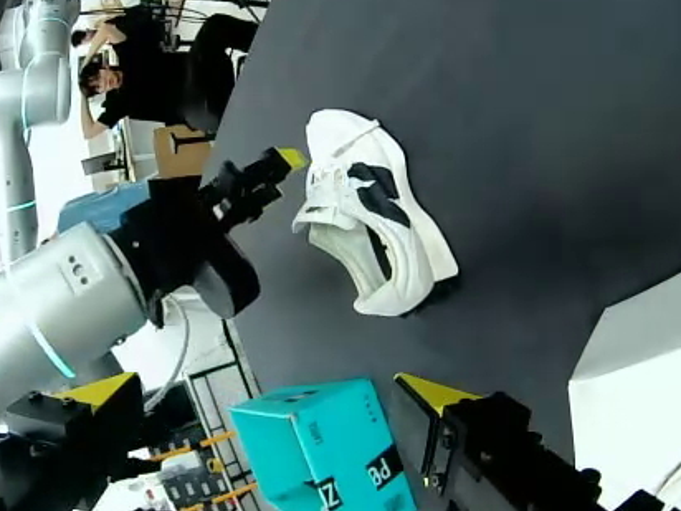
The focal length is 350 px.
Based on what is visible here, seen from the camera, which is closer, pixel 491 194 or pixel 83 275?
pixel 83 275

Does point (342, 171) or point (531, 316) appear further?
point (342, 171)

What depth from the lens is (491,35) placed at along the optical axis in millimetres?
279

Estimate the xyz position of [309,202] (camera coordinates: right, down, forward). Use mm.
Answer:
(-35, -62, 406)

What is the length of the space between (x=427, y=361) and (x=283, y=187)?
0.407 meters

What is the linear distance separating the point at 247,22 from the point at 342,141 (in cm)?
144.2

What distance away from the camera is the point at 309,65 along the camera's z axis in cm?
50.3

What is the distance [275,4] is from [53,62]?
434 millimetres

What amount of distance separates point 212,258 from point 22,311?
0.143m

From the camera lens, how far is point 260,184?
1.026 feet

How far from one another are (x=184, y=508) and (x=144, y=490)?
0.596 metres

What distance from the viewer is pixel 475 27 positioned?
28.9cm

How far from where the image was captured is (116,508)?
6.797 ft

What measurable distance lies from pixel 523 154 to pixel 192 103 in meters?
1.631

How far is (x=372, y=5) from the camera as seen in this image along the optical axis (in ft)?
1.231

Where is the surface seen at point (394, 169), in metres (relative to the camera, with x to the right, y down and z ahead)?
(0.067, -0.102, 0.411)

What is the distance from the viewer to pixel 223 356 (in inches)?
126.33

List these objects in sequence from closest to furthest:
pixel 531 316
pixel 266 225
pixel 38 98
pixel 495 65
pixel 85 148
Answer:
pixel 495 65, pixel 531 316, pixel 38 98, pixel 266 225, pixel 85 148

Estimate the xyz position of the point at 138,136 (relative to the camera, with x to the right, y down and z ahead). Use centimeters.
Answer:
(-215.2, -131.8, 317.1)

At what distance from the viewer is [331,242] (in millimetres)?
406

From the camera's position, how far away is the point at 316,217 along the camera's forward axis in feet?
1.297

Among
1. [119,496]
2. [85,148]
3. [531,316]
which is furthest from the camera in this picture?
[85,148]
